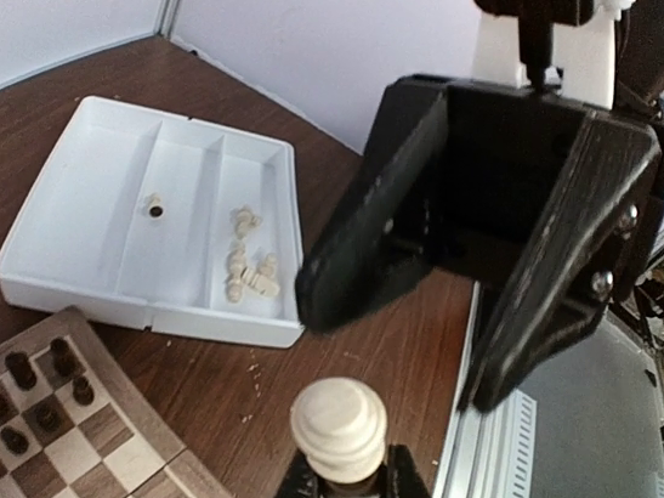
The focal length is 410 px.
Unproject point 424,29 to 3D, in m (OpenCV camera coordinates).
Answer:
(0.141, -0.343, 0.567)

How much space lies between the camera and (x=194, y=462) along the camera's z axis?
9.78 inches

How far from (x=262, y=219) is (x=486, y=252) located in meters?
0.359

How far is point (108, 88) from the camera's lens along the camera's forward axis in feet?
1.648

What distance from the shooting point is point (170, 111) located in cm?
52.7

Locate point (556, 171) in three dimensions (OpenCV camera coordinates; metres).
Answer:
(0.065, -0.023, 0.105)

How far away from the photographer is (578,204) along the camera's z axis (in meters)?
0.074

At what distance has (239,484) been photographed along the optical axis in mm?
273

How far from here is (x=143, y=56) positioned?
1.950ft

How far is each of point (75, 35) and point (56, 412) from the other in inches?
22.94

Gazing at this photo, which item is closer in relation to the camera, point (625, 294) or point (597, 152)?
point (597, 152)

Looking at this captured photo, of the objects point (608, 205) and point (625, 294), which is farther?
point (625, 294)

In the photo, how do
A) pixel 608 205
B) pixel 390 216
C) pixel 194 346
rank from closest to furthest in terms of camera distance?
pixel 608 205 < pixel 390 216 < pixel 194 346

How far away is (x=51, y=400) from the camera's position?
227 millimetres

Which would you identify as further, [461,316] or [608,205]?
[461,316]

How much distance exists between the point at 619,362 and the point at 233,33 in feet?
3.145

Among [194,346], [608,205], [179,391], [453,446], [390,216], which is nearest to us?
[608,205]

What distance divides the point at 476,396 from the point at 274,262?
1.182ft

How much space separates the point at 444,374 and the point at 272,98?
1.873 ft

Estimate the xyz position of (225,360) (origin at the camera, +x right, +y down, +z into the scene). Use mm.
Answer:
(-93, 96, 338)

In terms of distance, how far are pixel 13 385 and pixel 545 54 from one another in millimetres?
348

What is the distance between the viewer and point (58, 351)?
225 millimetres

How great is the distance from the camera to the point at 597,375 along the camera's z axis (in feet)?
1.830
